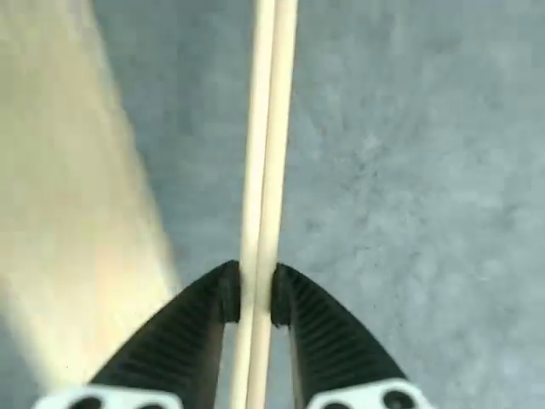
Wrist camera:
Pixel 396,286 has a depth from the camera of 19 cm.
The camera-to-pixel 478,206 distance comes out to 18 cm.
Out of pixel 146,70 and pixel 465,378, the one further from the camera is pixel 465,378.
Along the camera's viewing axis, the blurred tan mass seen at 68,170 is 16 cm out.
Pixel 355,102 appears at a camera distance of 16 cm.
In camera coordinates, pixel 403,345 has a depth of 19 cm.
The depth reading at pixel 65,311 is 17 cm.
